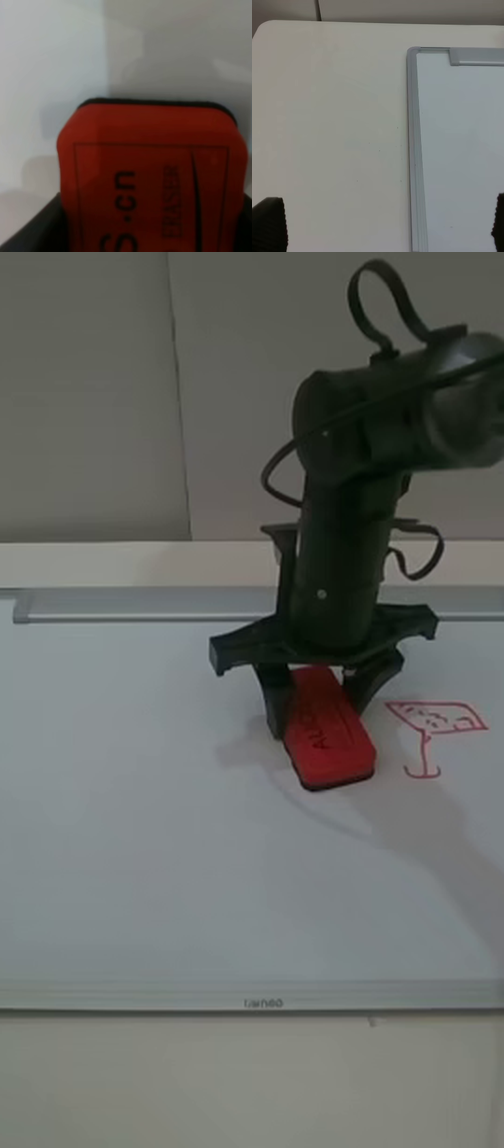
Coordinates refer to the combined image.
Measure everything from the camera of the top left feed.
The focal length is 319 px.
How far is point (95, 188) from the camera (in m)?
0.096
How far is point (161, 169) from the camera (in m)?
0.093
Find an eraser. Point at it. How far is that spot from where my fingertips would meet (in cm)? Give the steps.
Where the fingertips would meet: pixel (147, 206), depth ~ 12.0 cm
Eraser: pixel (153, 173), depth ~ 9.4 cm
Ahead = object depth - fingertip depth = 9.4 - 12.0 = -2.6 cm
Right of the fingertips ~ 0.1 cm
Down from the fingertips ~ -1.6 cm
Total distance = sqrt(ahead**2 + right**2 + down**2) = sqrt((-2.6)**2 + 0.1**2 + (-1.6)**2) = 3.1 cm
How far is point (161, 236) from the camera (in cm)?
10.0
